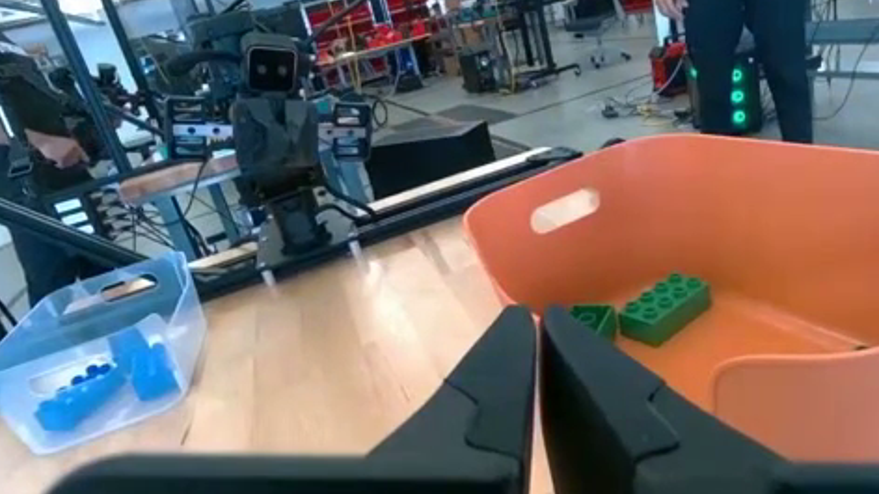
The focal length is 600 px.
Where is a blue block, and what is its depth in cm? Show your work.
Location: (60, 412)
Edges: (43, 426), (122, 369)
Size in the image = sqrt((122 - 43)^2 + (426 - 369)^2) = 97 px
Real size ≈ 7.3 cm
Depth = focal length * real size / size in the image = 600 * 7.3 / 97 = 45.2 cm
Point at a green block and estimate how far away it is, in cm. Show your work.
Location: (669, 306)
Edges: (628, 336), (701, 281)
Size in the image = sqrt((701 - 628)^2 + (336 - 281)^2) = 91 px
Real size ≈ 6.7 cm
Depth = focal length * real size / size in the image = 600 * 6.7 / 91 = 44.2 cm
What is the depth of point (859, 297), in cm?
34.4
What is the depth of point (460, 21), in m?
5.276
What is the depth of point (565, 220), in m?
0.454
